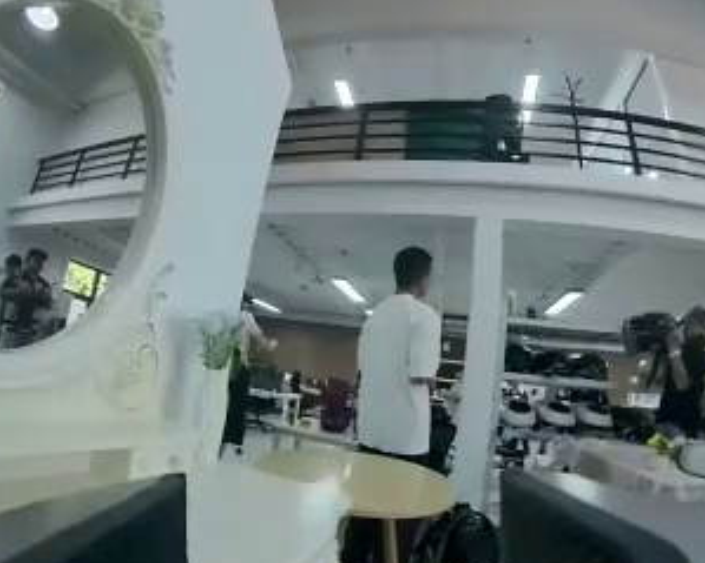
Length of the straight line joining point 604,144 and point 486,215?
A: 2.47 m B: 1.62 m
B: 1.62 m
Point 604,144 — depth?
A: 3.02 m B: 6.22 m
A: 3.02 m
Which of point 437,347 and point 536,361 is at the greater distance from the camera?
A: point 536,361 B: point 437,347
A: point 536,361
Is point 486,215 less than 1.8 m out from the lens?
A: No B: Yes
A: No
